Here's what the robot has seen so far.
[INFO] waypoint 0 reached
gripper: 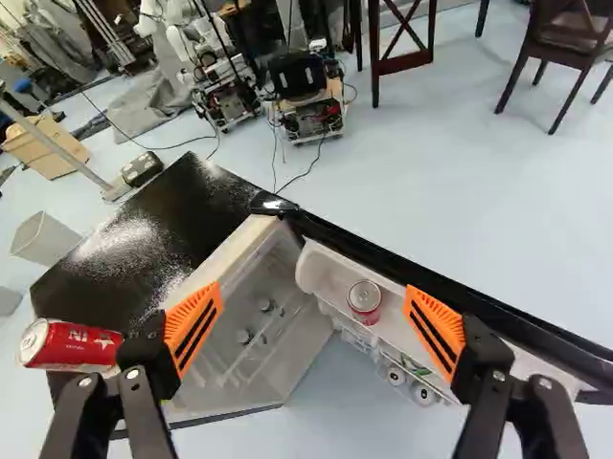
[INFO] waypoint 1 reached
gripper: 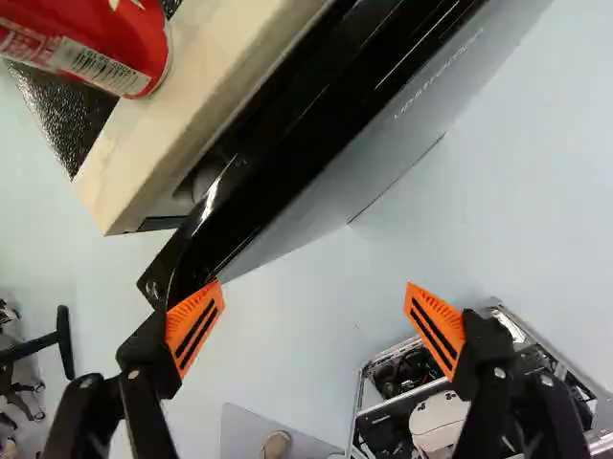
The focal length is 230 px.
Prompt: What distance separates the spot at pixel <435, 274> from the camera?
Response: around 0.85m

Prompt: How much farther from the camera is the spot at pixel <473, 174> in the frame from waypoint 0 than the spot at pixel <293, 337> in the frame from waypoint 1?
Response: 0.27m

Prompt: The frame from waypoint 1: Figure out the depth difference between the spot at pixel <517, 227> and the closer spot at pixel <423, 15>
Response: around 0.64m

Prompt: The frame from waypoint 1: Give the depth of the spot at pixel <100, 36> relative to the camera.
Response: around 0.12m

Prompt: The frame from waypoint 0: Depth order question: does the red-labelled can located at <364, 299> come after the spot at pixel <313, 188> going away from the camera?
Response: no

